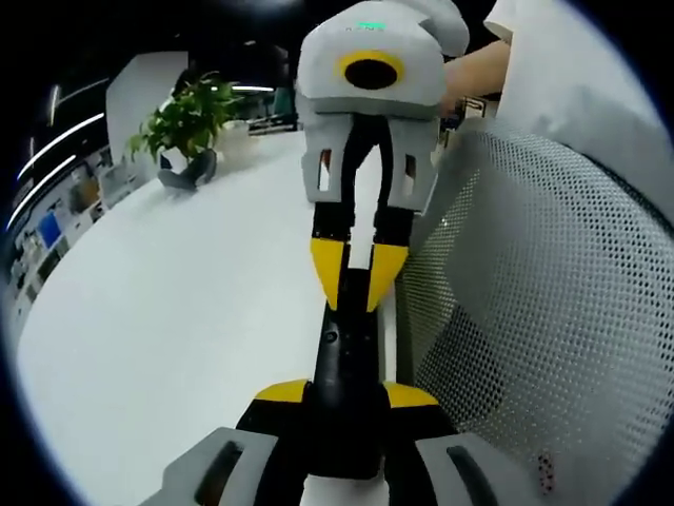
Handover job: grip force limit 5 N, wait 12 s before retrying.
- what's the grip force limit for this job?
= 5 N
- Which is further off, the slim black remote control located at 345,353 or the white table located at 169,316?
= white table
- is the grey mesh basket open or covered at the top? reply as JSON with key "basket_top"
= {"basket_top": "open"}
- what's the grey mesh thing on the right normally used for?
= It's normally used for holding or storing loose items.
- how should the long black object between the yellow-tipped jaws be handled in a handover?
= Keep one gripper closed on it until the other has a firm hold, so it doesn't drop.
